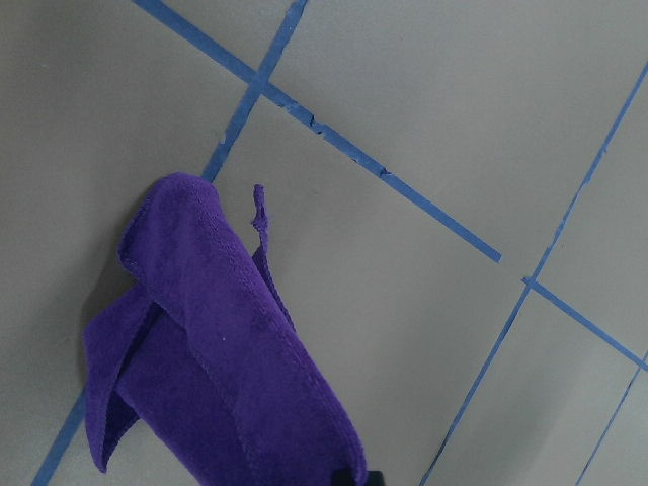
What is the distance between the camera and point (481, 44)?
41.3 centimeters.

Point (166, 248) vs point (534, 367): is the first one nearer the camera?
Yes.

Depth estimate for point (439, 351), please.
50.2 centimeters.

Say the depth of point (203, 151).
31.2 centimeters.

